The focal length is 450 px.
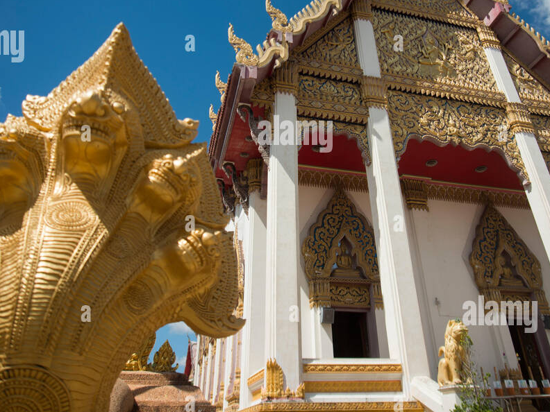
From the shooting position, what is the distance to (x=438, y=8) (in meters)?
7.83

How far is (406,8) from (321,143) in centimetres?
335

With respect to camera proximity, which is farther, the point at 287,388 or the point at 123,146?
the point at 287,388

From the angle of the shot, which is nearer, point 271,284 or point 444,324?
point 271,284

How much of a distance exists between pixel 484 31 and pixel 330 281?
5.20m

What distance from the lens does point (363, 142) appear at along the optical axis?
5916mm

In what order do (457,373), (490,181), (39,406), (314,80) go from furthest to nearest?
(490,181)
(314,80)
(457,373)
(39,406)

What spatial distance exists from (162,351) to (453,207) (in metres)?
5.63

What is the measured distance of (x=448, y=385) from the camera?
3.92 m

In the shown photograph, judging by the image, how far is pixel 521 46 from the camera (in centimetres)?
768

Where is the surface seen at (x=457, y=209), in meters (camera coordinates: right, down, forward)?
(3.40, 0.06, 8.35)

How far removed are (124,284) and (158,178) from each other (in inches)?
11.5

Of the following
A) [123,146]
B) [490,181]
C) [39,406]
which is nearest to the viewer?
[39,406]

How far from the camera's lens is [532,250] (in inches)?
326

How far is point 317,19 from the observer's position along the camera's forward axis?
617 centimetres

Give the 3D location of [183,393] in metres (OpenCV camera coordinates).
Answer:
(-0.63, 1.30, 3.34)

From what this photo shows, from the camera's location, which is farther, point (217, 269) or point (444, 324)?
point (444, 324)

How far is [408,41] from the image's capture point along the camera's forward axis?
23.5ft

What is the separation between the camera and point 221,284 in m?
1.52

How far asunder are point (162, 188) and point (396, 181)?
4.69 metres

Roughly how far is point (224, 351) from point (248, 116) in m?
3.84

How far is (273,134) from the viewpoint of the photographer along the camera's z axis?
551 cm

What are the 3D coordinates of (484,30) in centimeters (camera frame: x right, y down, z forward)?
(376, -316, 773)
